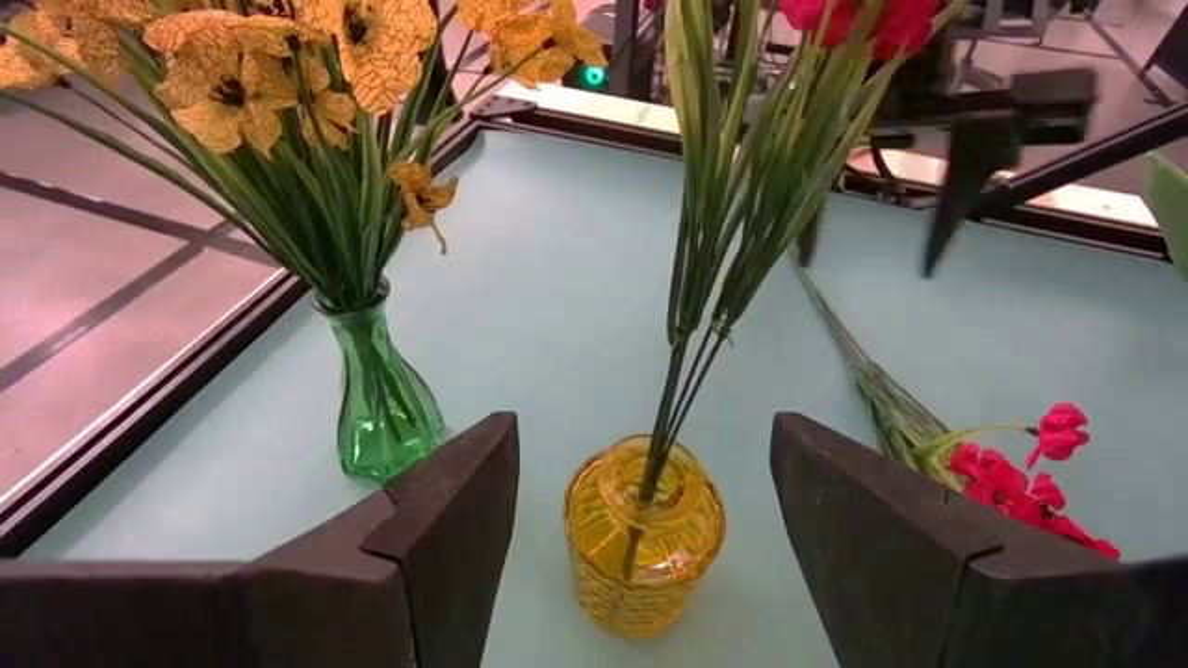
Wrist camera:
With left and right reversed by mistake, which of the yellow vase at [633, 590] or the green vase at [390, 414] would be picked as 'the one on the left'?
the yellow vase
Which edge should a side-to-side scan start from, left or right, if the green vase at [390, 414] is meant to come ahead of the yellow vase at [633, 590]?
left
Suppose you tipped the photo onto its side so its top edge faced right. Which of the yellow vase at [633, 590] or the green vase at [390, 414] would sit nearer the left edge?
the yellow vase
